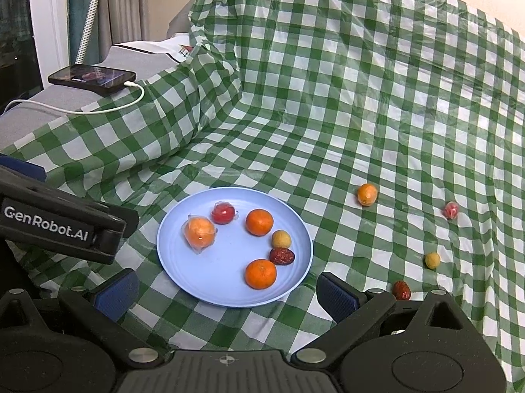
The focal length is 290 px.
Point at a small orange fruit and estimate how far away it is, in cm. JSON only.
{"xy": [199, 230], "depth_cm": 35.2}
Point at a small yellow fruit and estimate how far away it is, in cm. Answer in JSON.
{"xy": [282, 240], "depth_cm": 36.6}
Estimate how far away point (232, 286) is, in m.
0.331
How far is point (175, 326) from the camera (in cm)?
29.2
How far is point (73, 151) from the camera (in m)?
0.332
